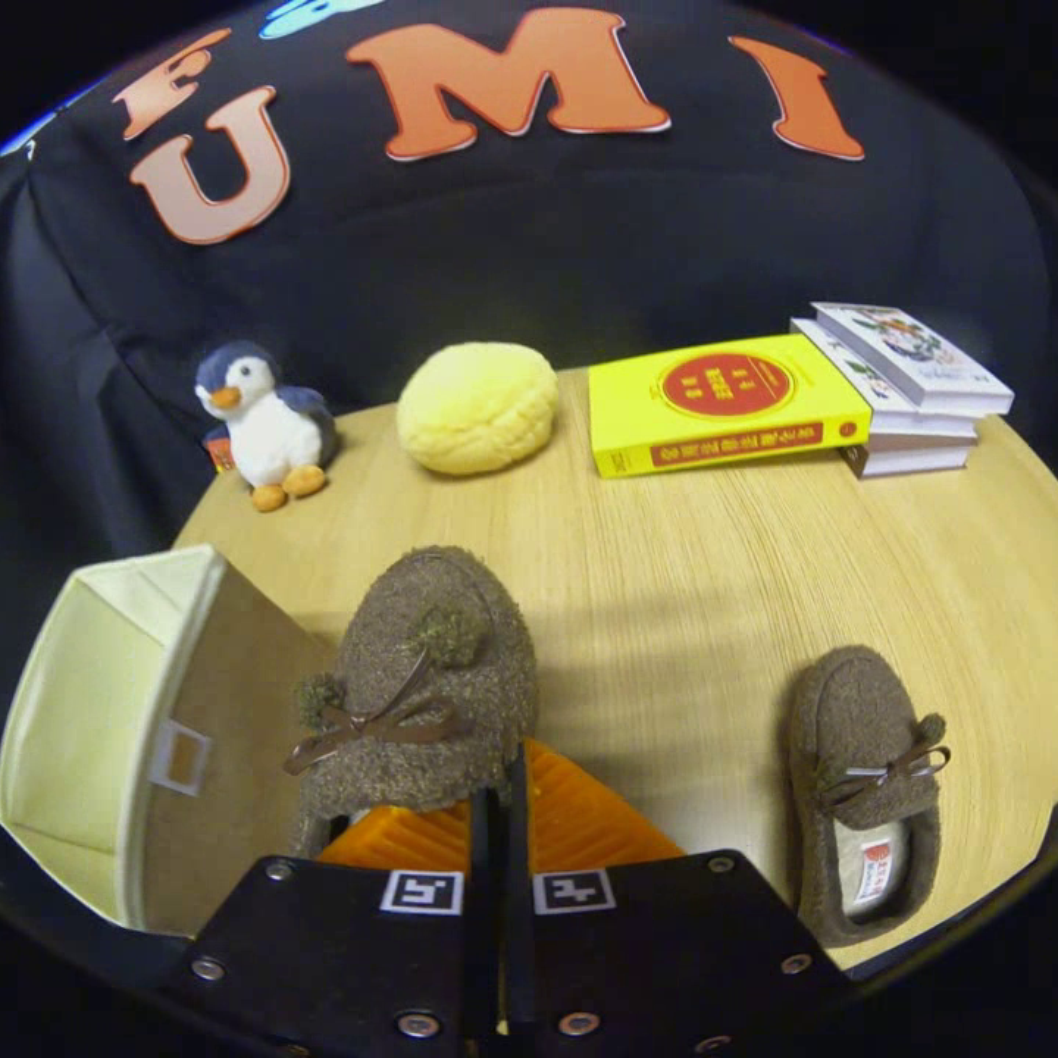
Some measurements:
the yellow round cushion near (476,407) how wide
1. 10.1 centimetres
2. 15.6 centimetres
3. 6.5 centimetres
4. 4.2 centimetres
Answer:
2
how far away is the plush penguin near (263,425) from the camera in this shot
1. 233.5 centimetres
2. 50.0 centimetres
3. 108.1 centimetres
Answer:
2
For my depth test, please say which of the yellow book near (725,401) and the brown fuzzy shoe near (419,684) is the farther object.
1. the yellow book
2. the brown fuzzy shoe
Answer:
1
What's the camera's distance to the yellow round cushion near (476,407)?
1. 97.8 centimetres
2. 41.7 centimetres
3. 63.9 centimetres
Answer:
2
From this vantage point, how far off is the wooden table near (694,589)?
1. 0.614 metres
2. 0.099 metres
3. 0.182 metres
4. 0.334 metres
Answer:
4
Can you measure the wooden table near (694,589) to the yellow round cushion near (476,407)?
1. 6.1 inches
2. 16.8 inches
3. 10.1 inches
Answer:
3
